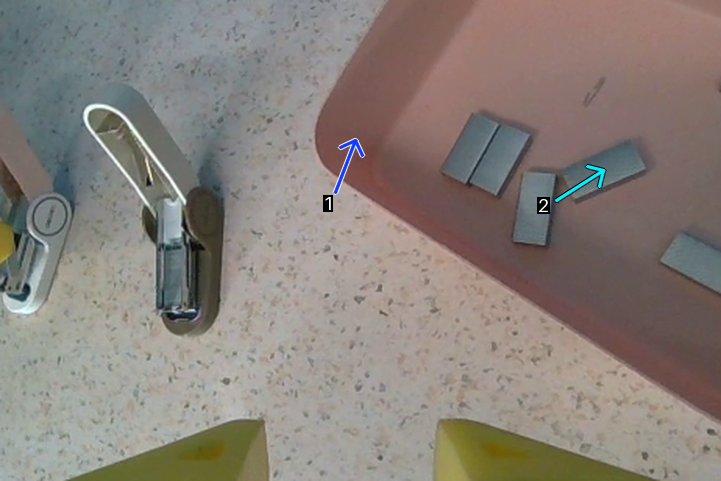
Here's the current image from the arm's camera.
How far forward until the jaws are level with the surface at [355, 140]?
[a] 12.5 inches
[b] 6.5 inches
b
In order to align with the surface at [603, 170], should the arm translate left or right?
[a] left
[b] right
b
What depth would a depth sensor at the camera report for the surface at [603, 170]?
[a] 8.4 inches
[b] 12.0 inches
a
